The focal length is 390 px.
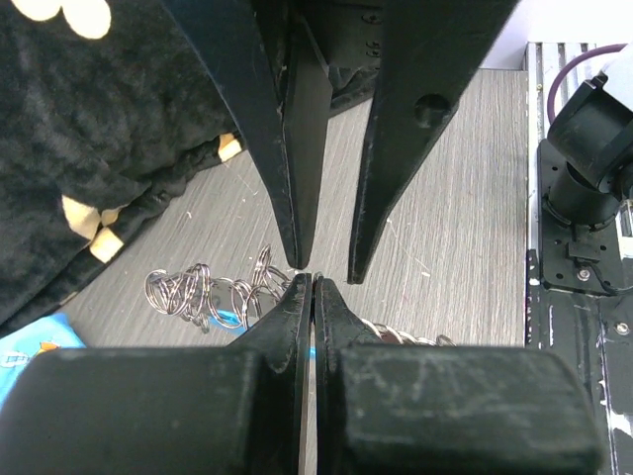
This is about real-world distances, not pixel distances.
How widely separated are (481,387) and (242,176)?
0.508m

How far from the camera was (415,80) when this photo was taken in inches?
3.13

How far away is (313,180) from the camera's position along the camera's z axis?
0.136m

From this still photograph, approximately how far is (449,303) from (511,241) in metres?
0.101

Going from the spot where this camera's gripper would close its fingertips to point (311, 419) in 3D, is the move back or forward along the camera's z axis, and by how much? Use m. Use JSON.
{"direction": "forward", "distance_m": 0.195}

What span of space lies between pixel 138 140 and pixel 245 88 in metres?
0.390

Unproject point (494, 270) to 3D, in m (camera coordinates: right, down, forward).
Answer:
(0.182, 0.032, 0.396)

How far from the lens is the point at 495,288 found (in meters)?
0.386

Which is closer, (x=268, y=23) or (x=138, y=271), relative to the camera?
(x=268, y=23)

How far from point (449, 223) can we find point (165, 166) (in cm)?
35.4

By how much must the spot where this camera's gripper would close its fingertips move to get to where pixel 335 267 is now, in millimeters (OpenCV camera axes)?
(23, 14, 275)

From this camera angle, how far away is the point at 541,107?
51.2cm

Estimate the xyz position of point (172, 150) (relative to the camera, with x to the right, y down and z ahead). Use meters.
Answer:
(-0.179, -0.110, 0.480)

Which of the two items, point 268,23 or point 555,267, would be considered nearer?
point 268,23

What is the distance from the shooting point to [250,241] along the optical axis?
45.9cm

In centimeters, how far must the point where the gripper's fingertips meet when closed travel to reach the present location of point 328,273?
27.4

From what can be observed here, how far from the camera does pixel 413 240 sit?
0.429 m

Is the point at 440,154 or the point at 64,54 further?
the point at 440,154

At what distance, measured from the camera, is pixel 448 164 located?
0.481 meters

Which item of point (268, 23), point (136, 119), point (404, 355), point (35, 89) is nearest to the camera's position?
point (404, 355)

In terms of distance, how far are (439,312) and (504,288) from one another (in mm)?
70

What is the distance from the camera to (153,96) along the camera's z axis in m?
0.415

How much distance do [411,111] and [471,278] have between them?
1.129 feet

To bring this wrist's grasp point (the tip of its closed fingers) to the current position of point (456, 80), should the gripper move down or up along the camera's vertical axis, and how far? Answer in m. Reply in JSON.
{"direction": "up", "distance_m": 0.049}

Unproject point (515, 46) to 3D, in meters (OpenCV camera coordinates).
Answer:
(0.310, -0.301, 0.598)

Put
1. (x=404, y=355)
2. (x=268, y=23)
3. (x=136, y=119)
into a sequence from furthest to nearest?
(x=136, y=119)
(x=268, y=23)
(x=404, y=355)

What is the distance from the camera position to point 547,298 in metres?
0.372
